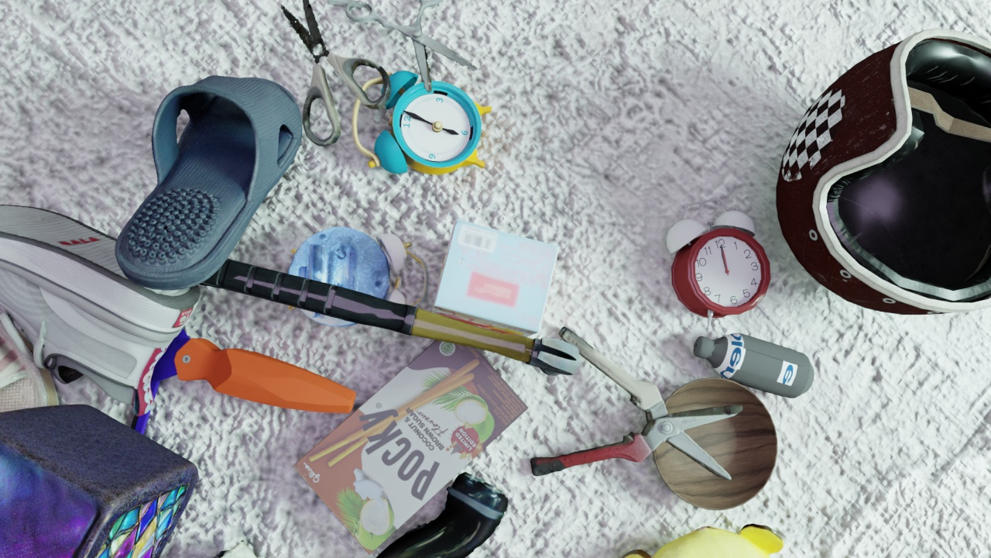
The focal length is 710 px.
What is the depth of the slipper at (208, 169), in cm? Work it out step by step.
Edge pixels: (243, 77), (177, 289)
Physical size parallel to the image plane ≈ 17.9 cm
Size in the image = √((243 - 177)² + (289 - 77)²) = 222 px
Distance = focal length × physical size / size in the image = 710 × 17.9 / 222 = 57.2 cm
